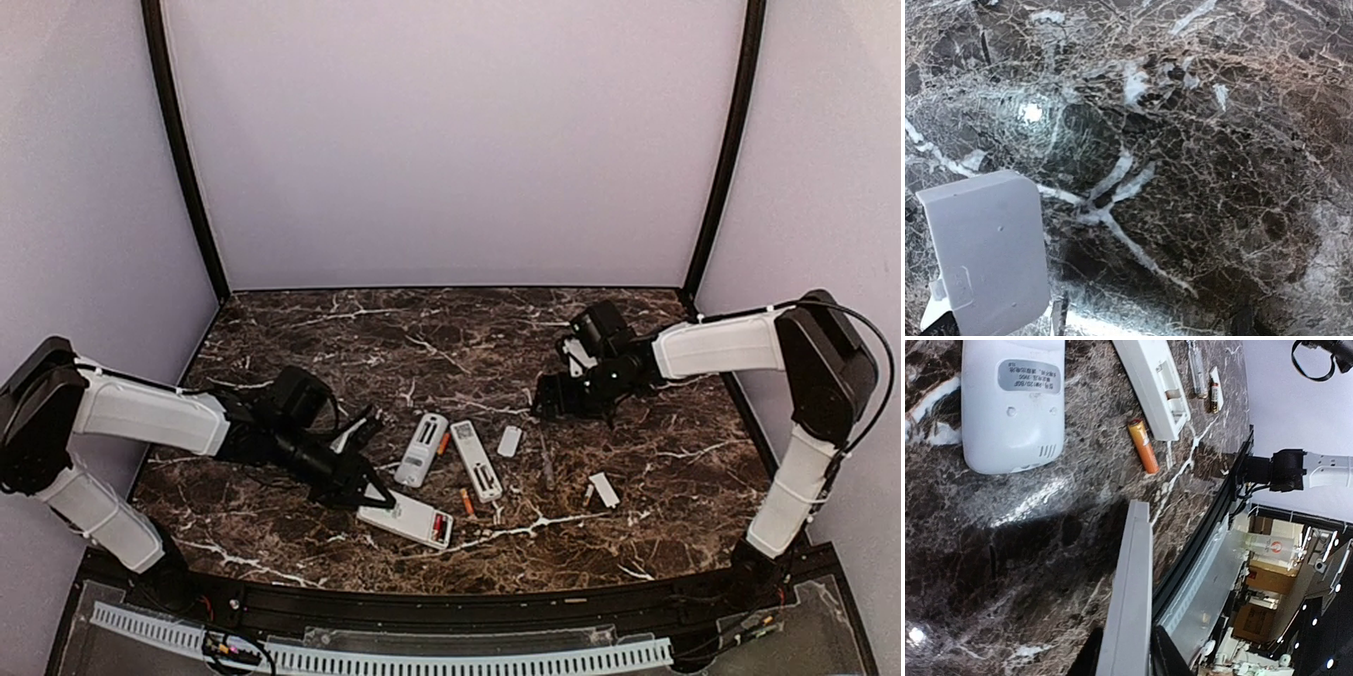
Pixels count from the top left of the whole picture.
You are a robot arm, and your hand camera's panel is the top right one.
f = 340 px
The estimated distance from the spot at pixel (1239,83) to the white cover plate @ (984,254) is 9.8 cm.
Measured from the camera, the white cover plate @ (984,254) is 8.9 cm away.
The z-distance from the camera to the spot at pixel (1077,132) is 12.3 cm.
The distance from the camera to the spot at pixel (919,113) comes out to 14.1 cm.
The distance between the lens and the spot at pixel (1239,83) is 11.0 cm.
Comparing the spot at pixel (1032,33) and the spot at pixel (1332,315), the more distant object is the spot at pixel (1032,33).
